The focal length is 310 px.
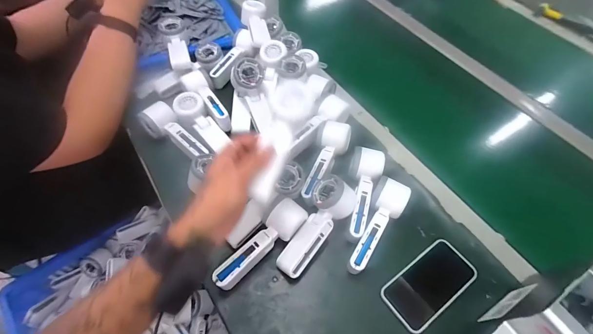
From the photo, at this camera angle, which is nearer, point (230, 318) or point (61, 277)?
point (230, 318)

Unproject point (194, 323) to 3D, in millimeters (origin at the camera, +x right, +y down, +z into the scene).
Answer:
(-242, 372, 731)

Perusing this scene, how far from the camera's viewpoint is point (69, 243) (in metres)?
0.856

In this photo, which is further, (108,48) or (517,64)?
(517,64)

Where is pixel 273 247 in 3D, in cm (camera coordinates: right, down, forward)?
(-3.7, 12.8, 48.5)

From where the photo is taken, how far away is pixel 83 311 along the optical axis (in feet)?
1.048

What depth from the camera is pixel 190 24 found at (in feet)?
2.468

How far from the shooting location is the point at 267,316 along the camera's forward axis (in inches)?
17.36

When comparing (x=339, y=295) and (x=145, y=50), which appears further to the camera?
(x=145, y=50)

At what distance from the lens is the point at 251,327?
1.419 ft

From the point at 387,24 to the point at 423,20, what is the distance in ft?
0.864

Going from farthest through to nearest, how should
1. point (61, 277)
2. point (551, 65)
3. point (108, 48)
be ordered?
point (551, 65) → point (61, 277) → point (108, 48)

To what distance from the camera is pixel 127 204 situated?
97.1 centimetres

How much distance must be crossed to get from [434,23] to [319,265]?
3.137 ft

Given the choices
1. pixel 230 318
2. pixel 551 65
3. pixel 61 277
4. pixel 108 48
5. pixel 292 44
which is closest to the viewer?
pixel 230 318

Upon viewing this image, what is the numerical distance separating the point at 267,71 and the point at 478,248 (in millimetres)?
500

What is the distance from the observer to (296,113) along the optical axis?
23.07 inches

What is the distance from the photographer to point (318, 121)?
582 mm

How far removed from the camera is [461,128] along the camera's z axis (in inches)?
33.76

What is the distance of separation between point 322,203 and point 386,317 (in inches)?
7.29

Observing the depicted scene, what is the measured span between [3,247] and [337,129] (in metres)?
0.826

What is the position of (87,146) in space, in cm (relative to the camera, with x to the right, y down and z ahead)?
(-38.5, -3.7, 56.4)

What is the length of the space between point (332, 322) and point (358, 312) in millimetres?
39
